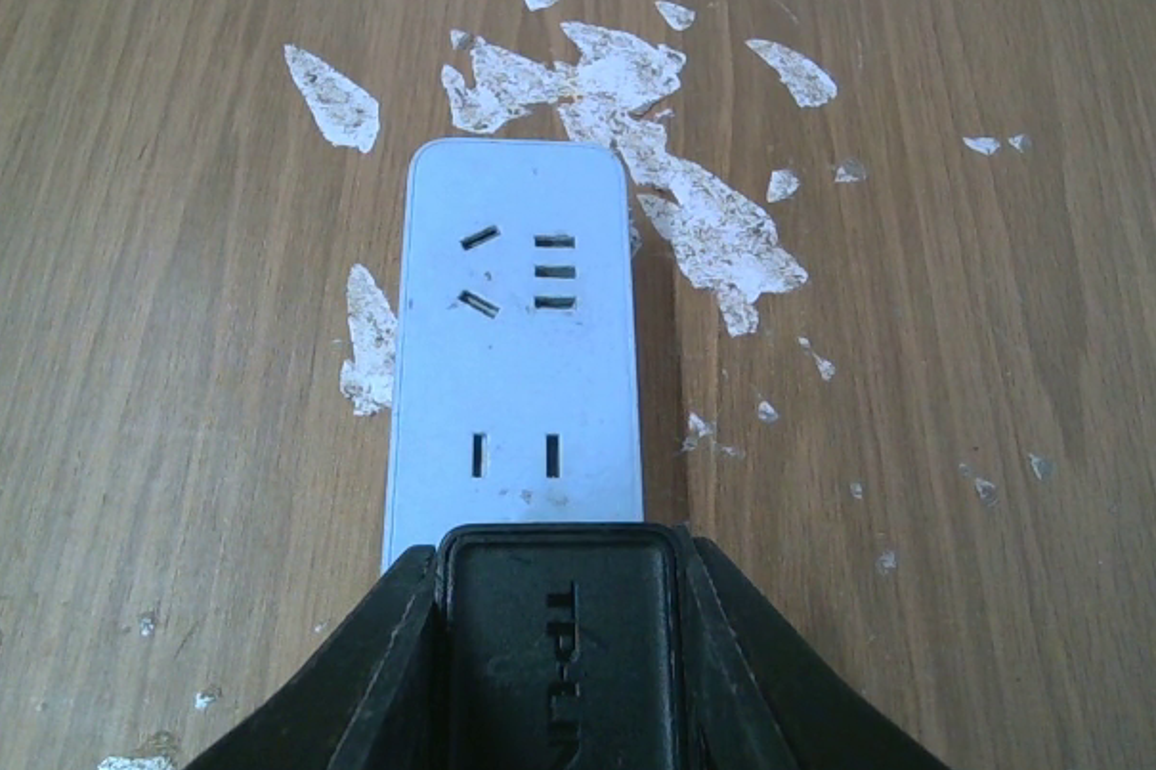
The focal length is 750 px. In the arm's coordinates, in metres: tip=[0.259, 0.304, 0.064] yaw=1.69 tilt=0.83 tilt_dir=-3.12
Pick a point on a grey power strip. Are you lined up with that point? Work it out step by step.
Grey power strip: pixel (516, 348)
Going straight down, the gripper lands at: (558, 584)
Offset right in the picture ~ -0.004 m
Offset up in the picture ~ 0.042 m
Picture right, in the arm's axes = (cos(yaw), sin(yaw)) = (cos(1.69), sin(1.69)) = (-0.119, 0.993)
Picture up, in the arm's axes = (-sin(yaw), cos(yaw)) = (-0.993, -0.119)
Move = offset right * picture right + offset up * picture up = -0.004 * (-0.119, 0.993) + 0.042 * (-0.993, -0.119) = (-0.041, -0.009) m
Goal = tip + move = (0.259, 0.304) + (-0.041, -0.009) = (0.218, 0.295) m
Distance to move = sqrt((-0.041)**2 + (-0.009)**2) = 0.042 m
Lined up (within 0.02 m)? 0.042 >= 0.02, so no
